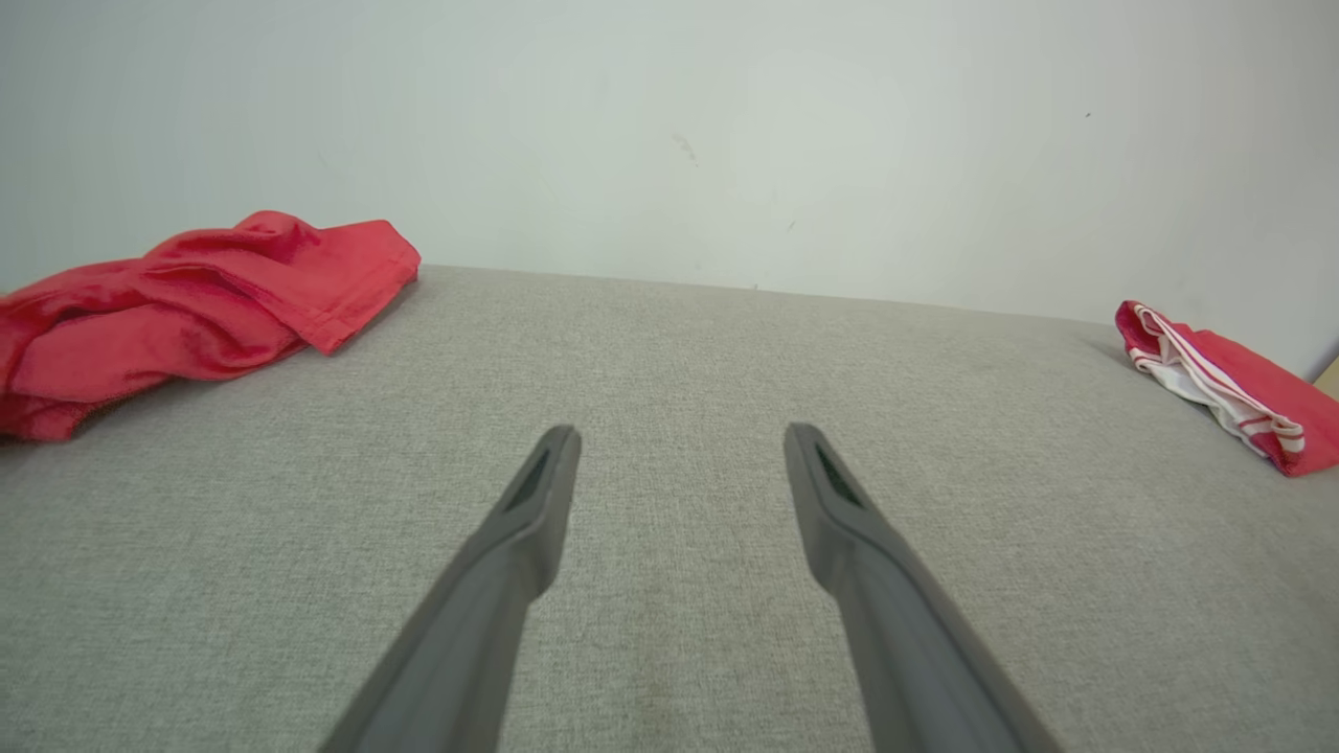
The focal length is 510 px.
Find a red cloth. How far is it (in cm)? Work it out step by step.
Location: (197, 312)
Edge pixels: (174, 237), (220, 379)
Apparent size = sqrt((220 - 174)^2 + (379 - 237)^2) = 149 px
Physical size: about 7.1 cm
Depth = focal length * physical size / apparent size = 510 * 7.1 / 149 = 24.3 cm
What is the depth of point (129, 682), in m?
0.137
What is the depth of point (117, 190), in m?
0.569
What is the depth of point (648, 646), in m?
0.167
